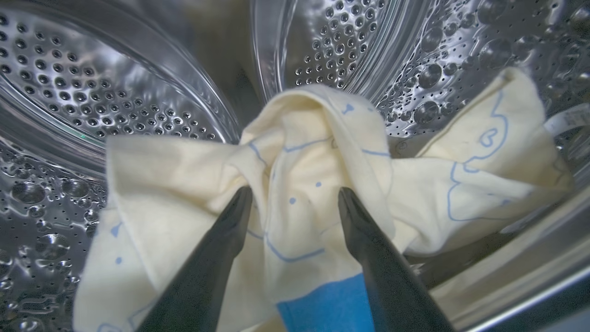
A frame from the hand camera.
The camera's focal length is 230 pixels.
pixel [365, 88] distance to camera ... 0.281 metres
